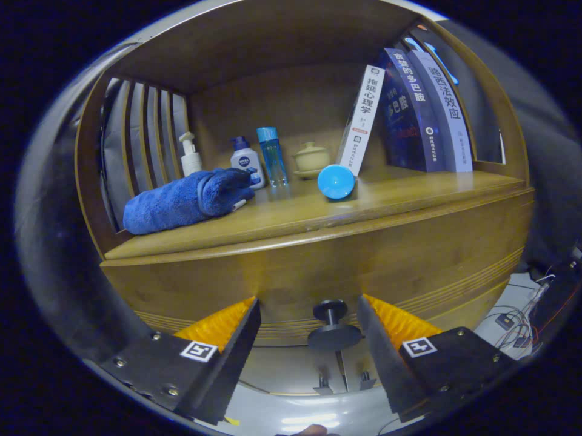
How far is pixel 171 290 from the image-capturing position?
0.150 meters

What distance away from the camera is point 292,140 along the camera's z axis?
433mm

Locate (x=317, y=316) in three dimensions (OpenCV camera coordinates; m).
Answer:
(0.019, 0.088, 0.136)

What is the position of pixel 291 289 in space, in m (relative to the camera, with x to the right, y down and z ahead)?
(0.000, 0.059, 0.136)

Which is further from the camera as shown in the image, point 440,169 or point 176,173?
point 176,173

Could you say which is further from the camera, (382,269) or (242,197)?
(242,197)

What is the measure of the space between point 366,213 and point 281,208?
0.083 meters

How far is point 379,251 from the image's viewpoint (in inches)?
4.83

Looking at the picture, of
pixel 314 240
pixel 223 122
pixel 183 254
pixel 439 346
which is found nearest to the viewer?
pixel 439 346

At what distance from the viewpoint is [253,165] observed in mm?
396

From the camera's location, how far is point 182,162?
367mm

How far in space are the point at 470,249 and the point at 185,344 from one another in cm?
21.7

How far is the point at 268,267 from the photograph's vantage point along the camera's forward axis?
0.432 feet

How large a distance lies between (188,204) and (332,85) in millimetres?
454

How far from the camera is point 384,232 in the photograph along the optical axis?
4.65 inches

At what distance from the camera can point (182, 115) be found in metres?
0.384

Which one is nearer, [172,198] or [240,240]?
[240,240]

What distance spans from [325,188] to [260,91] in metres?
0.418

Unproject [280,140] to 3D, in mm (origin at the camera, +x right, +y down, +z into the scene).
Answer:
(-27, -208, 435)

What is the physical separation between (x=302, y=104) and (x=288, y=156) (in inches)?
6.15

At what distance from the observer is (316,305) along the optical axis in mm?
138

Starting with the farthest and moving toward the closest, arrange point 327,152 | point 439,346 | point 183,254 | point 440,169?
1. point 327,152
2. point 440,169
3. point 183,254
4. point 439,346

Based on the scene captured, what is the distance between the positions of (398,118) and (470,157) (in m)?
0.151
